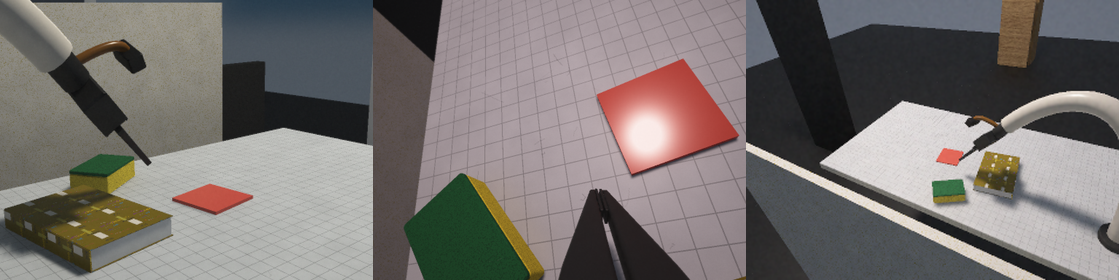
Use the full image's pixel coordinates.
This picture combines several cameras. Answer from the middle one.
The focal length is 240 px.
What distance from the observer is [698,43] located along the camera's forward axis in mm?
244

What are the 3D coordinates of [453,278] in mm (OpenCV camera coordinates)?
(-80, 105, 183)

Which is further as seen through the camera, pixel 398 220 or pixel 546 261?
pixel 398 220

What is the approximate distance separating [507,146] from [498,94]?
0.07 meters

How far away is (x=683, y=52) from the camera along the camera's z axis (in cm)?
24.5

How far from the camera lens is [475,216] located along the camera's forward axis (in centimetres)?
19.9

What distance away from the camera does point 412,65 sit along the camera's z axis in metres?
0.66

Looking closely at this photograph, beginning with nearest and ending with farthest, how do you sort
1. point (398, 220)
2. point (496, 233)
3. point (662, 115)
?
point (496, 233) < point (662, 115) < point (398, 220)

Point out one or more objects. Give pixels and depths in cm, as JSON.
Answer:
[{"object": "sponge", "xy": [469, 237], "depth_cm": 19.3}, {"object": "tile", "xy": [663, 117], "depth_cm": 21.8}]

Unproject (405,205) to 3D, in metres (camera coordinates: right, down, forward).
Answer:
(-0.337, 0.143, 0.531)

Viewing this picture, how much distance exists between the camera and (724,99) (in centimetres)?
21.4

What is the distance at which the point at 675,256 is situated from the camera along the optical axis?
17.9 centimetres

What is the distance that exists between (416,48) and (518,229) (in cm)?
68.7

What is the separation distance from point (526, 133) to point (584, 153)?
6.9 cm

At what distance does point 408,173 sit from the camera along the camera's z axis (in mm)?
559

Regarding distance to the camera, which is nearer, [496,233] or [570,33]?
[496,233]

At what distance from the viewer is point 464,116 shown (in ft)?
0.98

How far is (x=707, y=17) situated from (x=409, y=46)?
70.8 centimetres
